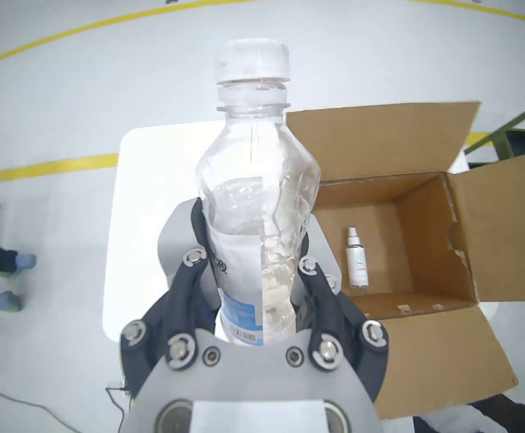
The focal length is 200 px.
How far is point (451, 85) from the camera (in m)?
1.273
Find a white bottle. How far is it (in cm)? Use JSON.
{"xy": [358, 272], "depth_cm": 42.3}
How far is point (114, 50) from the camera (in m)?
1.468
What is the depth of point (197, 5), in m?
1.539
